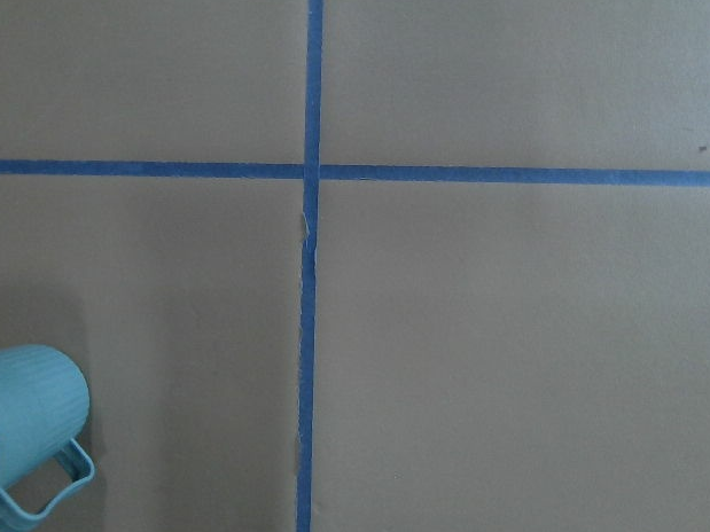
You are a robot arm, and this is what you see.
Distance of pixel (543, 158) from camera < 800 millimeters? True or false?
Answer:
True
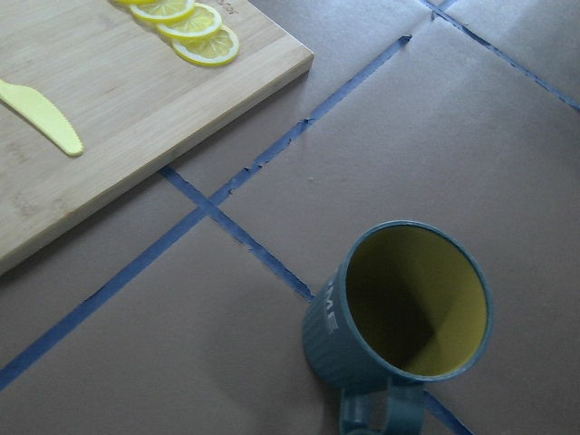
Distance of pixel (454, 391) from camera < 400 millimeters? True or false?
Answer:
True
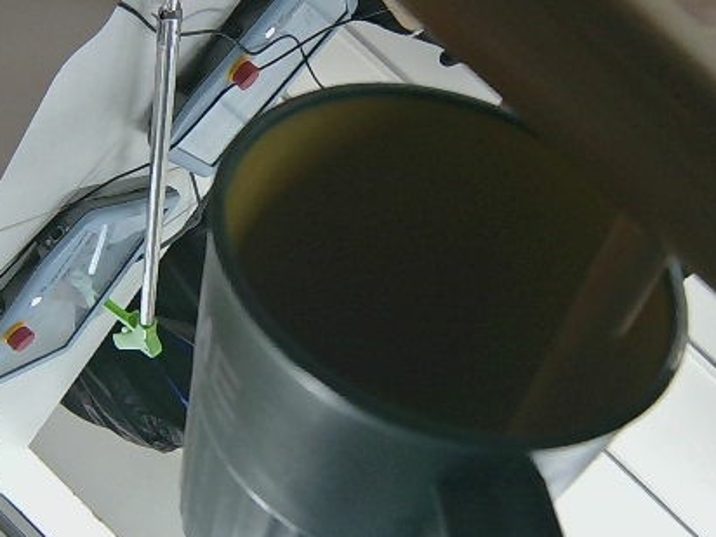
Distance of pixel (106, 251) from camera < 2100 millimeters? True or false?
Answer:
True
